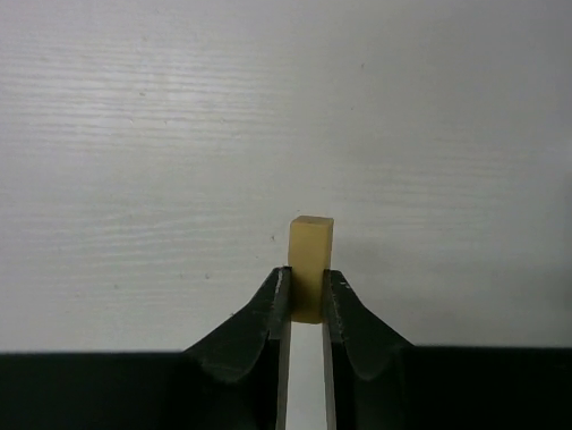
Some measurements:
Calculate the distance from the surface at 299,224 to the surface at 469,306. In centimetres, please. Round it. 11 centimeters or so.
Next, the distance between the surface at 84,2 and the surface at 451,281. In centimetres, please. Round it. Roughly 21 centimeters in a straight line.
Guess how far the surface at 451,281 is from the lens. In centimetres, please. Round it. Its depth is about 21 centimeters.
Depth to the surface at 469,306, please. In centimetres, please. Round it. Its depth is about 21 centimeters.
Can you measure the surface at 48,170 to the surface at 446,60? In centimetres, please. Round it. About 19 centimeters.
